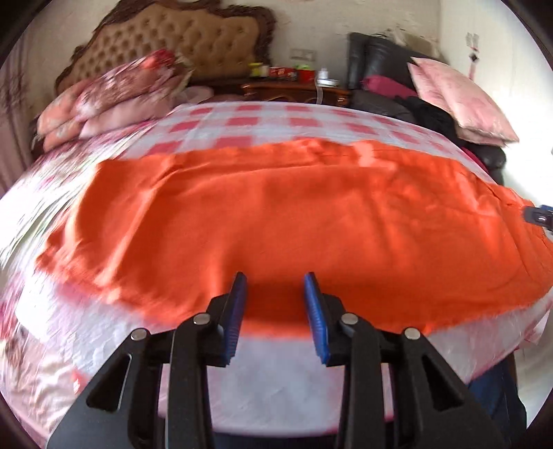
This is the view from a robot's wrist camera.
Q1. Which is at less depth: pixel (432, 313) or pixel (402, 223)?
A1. Pixel (432, 313).

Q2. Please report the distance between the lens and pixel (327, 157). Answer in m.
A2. ~0.223 metres.

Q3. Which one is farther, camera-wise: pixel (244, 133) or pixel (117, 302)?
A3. Pixel (244, 133).

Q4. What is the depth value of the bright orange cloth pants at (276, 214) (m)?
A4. ~0.161 metres.

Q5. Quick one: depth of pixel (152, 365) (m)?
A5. ~0.054 metres.

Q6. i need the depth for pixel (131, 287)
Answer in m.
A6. ~0.115 metres.

